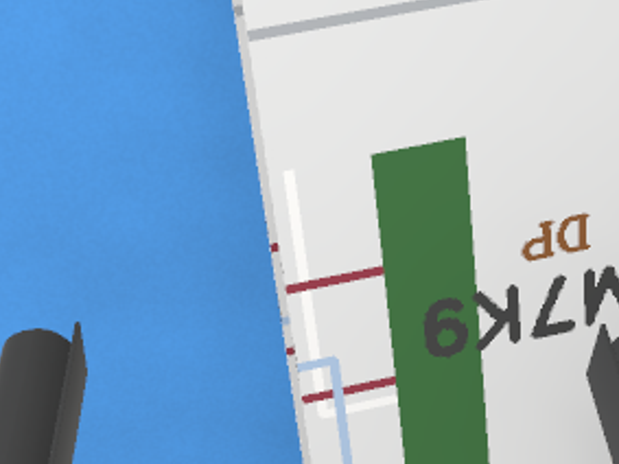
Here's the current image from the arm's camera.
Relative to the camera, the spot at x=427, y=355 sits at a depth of 6.2 in.
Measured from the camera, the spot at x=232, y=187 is 6.1 in away.
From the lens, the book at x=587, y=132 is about 5.8 in away.
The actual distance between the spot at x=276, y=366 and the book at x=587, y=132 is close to 2.4 in.
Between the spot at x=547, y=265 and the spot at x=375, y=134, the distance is 1.4 in.
